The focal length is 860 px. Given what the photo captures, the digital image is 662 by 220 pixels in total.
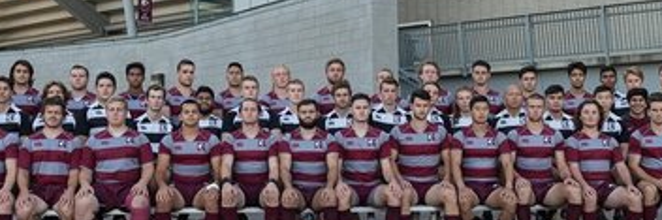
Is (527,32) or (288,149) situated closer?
(288,149)

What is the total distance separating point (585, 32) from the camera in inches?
567

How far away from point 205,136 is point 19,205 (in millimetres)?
1616

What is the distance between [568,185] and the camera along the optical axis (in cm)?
722

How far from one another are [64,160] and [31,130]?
1111mm

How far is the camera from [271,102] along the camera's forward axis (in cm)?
886

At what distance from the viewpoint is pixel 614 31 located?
14.2 metres

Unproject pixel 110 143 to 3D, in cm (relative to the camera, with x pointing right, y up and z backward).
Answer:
(-185, -28, -715)

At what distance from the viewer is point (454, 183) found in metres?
7.39

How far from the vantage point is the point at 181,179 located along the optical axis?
728 cm

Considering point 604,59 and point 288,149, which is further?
point 604,59

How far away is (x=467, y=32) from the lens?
15.5m

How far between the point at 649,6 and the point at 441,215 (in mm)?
7951

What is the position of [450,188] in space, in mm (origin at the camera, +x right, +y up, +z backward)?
(1009, -668, -7243)

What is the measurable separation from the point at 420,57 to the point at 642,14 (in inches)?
151

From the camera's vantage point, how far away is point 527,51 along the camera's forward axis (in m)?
14.9

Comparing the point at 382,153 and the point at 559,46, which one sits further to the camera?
the point at 559,46

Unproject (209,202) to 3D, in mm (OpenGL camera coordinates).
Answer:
(-996, -757, -7012)

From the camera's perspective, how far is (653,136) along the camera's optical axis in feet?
24.9

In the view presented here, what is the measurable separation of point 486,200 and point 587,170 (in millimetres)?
929

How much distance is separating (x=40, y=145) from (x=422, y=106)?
3244 millimetres
